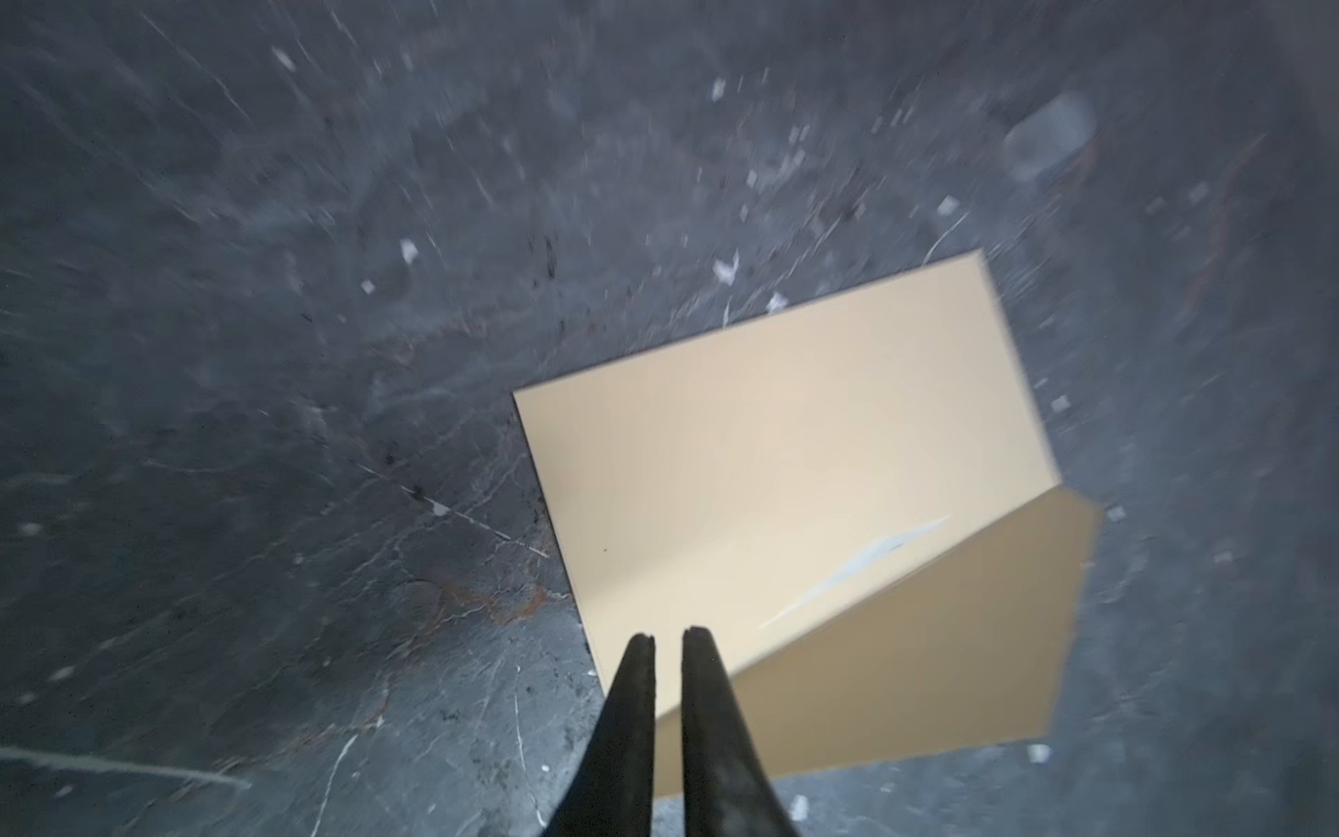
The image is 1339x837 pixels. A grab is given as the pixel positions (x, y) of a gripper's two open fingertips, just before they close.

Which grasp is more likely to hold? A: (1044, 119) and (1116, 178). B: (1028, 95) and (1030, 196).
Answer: B

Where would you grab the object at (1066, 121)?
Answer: [[1011, 105], [1058, 186]]

